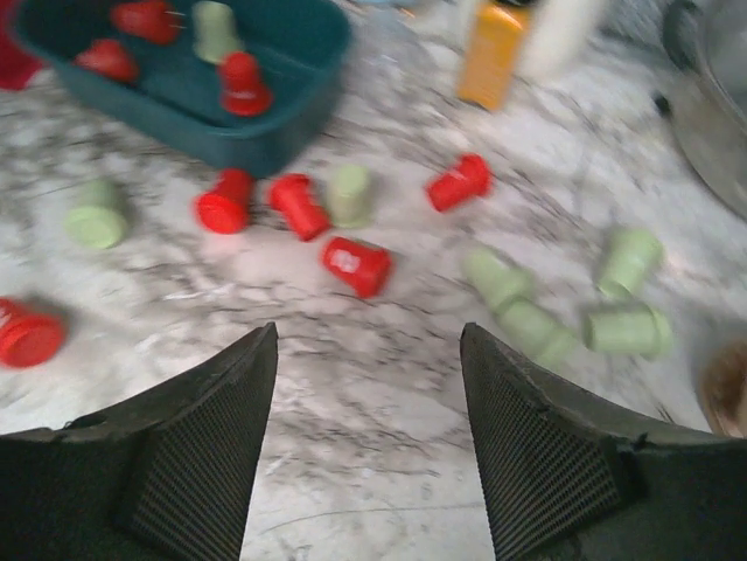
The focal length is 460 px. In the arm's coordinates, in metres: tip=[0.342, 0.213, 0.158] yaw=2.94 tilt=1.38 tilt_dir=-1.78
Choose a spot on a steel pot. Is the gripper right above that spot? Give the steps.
Steel pot: pixel (709, 99)
Going straight down, the gripper lands at: (363, 431)
Gap right in the image ≈ 0.254 m
Gap up in the image ≈ 0.223 m
Image right, in the arm's axes = (cos(yaw), sin(yaw)) = (cos(2.94), sin(2.94)) = (-0.980, 0.200)
Image up, in the arm's axes = (-sin(yaw), cos(yaw)) = (-0.200, -0.980)
Move = gap right · image right + gap up · image up = 0.254 · (-0.980, 0.200) + 0.223 · (-0.200, -0.980) = (-0.294, -0.168) m
New position = tip + move = (0.342, 0.213) + (-0.294, -0.168) = (0.048, 0.045) m
Distance to move = √((-0.294)² + (-0.168)²) = 0.339 m
Lined up (within 0.02 m)? 0.339 ≥ 0.02, so no
